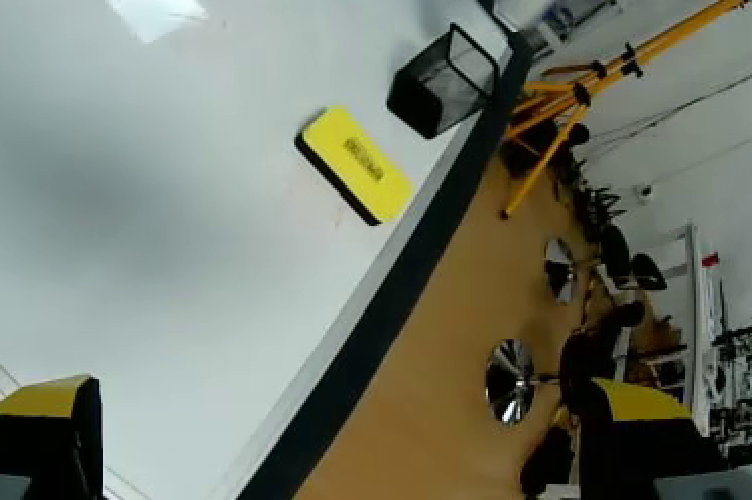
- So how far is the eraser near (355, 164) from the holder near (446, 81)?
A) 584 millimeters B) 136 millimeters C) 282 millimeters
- B
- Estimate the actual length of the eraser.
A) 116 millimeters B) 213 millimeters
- A
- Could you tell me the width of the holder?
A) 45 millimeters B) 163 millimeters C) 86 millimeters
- C
